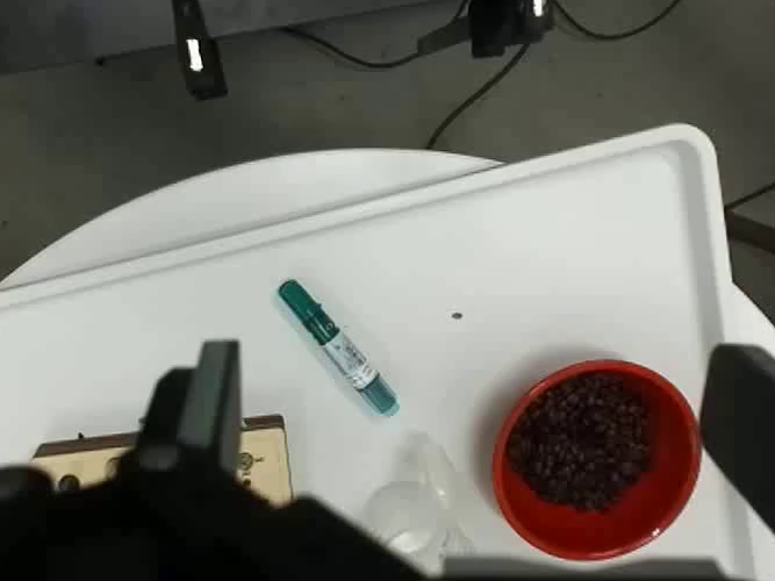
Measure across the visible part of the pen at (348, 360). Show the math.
True span ≈ 13.5 cm
Edge pixels: (284, 281), (391, 412)
Span in pixels = √((391 − 284)² + (412 − 281)²) = 169 px
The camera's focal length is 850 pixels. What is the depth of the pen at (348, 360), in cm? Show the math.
Distance from the camera = focal length × true span ÷ span in pixels = 850 × 13.5 ÷ 169 = 67.9 cm
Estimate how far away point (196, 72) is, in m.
0.493
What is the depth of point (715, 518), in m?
0.743
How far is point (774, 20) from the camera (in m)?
1.449
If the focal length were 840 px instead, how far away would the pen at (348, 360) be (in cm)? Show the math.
Distance from the camera = focal length × true span ÷ span in pixels = 840 × 13.5 ÷ 169 = 67.1 cm
